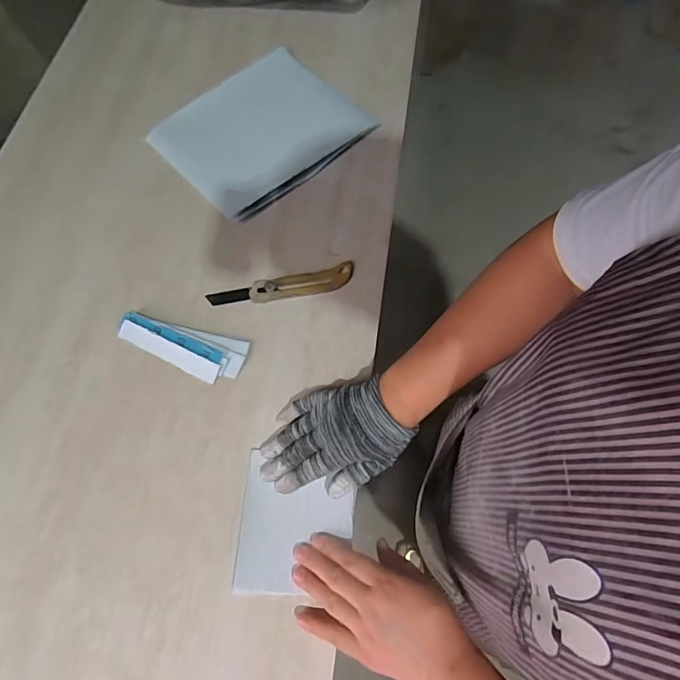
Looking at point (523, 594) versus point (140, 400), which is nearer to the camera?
point (523, 594)

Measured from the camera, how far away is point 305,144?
2.237ft

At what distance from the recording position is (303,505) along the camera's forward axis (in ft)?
1.602

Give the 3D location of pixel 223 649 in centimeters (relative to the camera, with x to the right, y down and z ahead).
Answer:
(-11.0, 29.2, 43.3)

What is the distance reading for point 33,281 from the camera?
561mm

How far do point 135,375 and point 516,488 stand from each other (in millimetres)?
427

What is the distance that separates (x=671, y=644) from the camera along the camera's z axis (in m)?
0.207

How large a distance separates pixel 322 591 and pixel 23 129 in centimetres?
68.8

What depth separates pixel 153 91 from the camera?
2.439ft

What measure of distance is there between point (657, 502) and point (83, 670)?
19.76 inches

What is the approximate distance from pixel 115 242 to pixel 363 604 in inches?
20.08

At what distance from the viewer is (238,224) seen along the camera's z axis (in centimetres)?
61.9

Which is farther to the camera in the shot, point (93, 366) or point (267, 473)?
point (93, 366)

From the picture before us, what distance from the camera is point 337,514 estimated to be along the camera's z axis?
0.483 meters

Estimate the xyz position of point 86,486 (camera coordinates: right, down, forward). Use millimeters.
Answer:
(-272, 157, 492)

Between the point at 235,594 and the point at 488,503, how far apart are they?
26.1 centimetres

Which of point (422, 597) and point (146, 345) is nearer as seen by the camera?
point (422, 597)

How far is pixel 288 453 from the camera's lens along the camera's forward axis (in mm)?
480

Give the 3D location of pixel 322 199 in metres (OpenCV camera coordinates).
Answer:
(-0.024, -0.195, 0.637)

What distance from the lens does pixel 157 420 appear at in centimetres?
51.4

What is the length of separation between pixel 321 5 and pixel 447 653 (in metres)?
0.907

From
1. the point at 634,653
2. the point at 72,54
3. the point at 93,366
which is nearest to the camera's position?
the point at 634,653

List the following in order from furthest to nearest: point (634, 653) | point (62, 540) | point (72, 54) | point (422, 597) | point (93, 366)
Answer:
point (72, 54) → point (93, 366) → point (62, 540) → point (422, 597) → point (634, 653)
